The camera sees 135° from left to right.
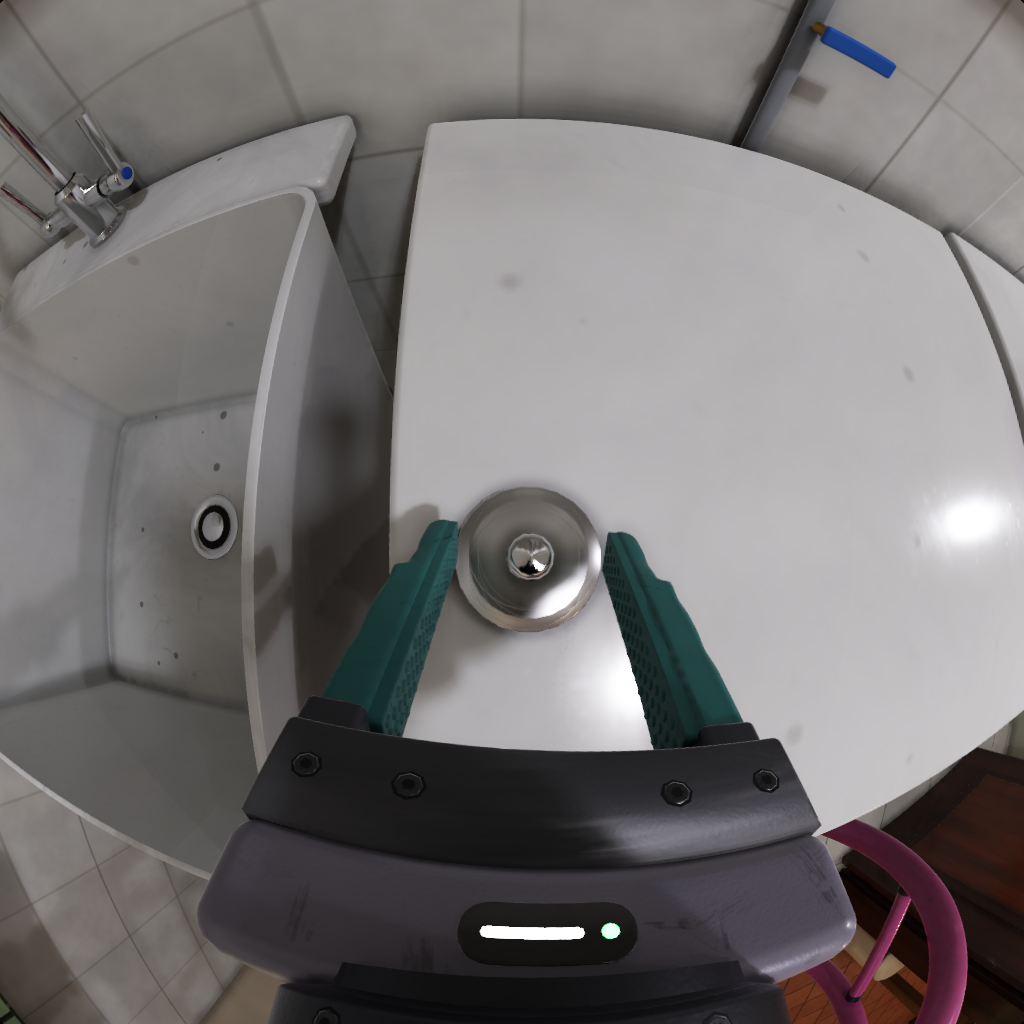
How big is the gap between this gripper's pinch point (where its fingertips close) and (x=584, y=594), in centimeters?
4.4

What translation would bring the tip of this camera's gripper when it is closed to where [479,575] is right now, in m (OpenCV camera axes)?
(-0.022, 0.015, 0.026)

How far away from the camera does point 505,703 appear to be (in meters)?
0.191

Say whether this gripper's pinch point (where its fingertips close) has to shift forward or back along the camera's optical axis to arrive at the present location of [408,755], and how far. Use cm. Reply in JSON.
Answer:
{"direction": "back", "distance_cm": 11.3}

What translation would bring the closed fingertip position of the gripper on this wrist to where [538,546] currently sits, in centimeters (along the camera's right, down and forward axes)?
(0.3, 0.1, 0.9)

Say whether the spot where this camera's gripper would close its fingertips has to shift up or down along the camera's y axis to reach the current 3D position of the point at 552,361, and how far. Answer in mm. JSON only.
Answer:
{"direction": "up", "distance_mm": 92}

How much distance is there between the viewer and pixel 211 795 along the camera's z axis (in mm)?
252

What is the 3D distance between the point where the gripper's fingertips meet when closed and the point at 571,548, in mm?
34

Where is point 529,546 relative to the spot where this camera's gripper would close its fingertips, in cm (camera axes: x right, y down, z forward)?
(-0.1, 0.1, 0.9)

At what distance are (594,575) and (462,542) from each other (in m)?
0.062

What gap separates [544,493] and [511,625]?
62mm

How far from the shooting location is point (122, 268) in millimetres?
246

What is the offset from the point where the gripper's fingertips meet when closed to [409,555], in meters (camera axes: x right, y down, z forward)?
(-0.056, 0.007, 0.035)

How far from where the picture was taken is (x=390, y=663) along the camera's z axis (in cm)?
8.7

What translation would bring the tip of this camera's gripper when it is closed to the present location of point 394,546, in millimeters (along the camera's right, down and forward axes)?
(-64, 3, 36)

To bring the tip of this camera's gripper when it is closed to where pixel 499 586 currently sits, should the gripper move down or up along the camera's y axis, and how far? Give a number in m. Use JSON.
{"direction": "down", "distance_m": 0.020}

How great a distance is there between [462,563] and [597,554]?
0.062 metres

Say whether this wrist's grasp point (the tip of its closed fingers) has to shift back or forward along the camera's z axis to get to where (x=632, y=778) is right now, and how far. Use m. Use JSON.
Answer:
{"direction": "back", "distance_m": 0.116}

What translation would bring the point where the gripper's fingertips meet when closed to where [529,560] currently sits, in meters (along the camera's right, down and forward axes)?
(-0.001, 0.006, 0.008)

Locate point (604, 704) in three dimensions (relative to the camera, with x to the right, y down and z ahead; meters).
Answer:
(0.044, 0.092, 0.191)
